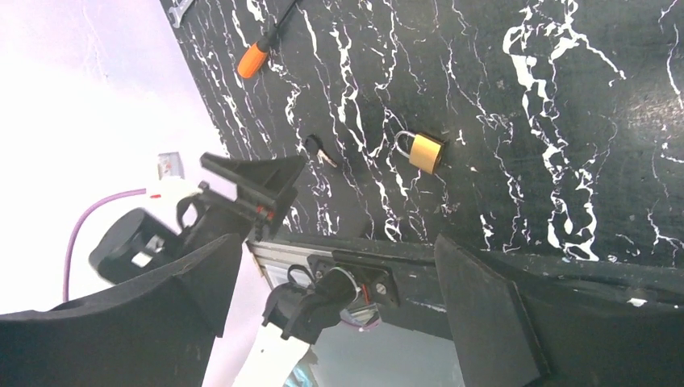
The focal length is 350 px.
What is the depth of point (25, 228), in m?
0.546
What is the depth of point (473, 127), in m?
0.336
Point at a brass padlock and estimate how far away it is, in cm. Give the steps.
Location: (423, 156)
Endpoints: (409, 163), (424, 134)
Apparent span = sqrt((424 - 409)^2 + (163 - 134)^2) = 33 px
True span ≈ 3.7 cm
Depth = focal length * true span / apparent span = 350 * 3.7 / 33 = 39.2 cm
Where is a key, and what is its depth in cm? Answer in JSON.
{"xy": [312, 143], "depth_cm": 50.4}
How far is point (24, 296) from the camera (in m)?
0.544
